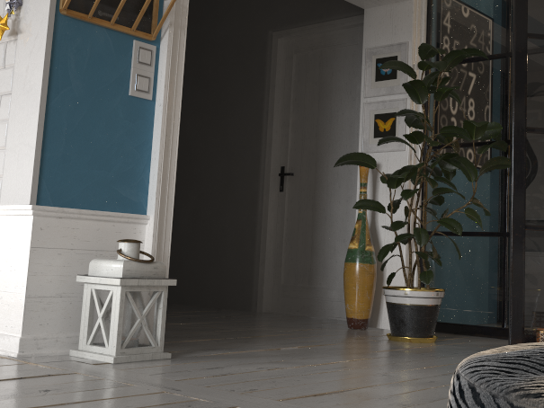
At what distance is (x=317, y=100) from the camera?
6.32 m

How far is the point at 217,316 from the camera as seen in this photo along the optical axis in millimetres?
5769

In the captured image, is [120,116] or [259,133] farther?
[259,133]

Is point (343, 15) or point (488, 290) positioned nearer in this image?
point (488, 290)

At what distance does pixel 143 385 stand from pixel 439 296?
87.0 inches

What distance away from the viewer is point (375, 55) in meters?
5.48

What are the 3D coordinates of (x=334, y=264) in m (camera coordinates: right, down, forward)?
(0.48, 0.46, 6.06)

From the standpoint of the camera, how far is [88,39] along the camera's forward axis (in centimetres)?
349

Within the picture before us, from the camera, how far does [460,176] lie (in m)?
5.12

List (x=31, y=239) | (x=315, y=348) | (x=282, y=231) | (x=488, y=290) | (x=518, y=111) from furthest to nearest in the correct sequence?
1. (x=282, y=231)
2. (x=488, y=290)
3. (x=518, y=111)
4. (x=315, y=348)
5. (x=31, y=239)

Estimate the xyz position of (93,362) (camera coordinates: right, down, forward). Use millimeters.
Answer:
(-674, 601, 3163)

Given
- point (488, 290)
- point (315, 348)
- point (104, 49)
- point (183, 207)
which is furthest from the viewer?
point (183, 207)

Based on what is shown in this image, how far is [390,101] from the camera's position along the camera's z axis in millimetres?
5347

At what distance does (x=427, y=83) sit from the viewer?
475 centimetres

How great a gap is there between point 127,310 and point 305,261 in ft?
10.2

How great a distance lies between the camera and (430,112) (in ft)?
17.4

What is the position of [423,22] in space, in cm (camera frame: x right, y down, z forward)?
(104, -125, 535)

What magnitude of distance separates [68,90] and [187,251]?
373 cm

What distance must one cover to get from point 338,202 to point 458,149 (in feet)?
4.66

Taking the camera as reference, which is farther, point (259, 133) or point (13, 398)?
point (259, 133)

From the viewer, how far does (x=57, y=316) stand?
11.1ft

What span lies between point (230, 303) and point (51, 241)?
132 inches

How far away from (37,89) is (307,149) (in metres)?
3.26
